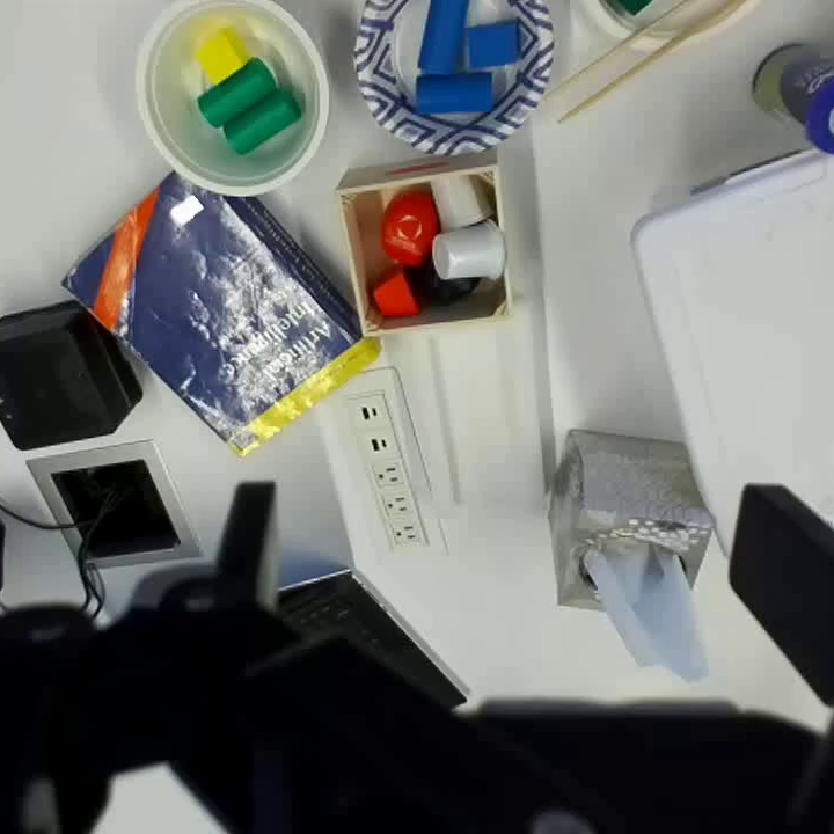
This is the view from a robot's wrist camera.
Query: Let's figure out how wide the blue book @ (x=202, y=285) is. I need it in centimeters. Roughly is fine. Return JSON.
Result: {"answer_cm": 24}
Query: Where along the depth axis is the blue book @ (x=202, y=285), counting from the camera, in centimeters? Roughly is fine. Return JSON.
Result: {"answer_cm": 78}
